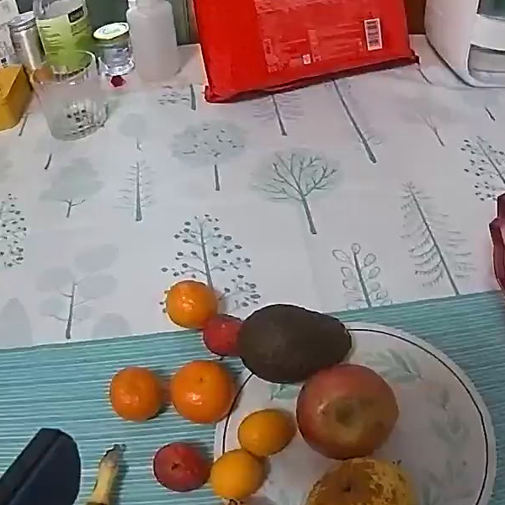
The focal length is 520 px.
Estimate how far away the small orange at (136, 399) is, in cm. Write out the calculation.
Real size ≈ 3.8 cm
Opposite edges: (136, 367), (136, 420)
Size in pixels = 420 − 367 = 53 px
Distance = focal length × real size / size in pixels = 520 × 3.8 / 53 = 37.3 cm
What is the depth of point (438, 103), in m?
0.621
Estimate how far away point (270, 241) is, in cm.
47.6
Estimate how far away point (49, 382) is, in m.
0.385
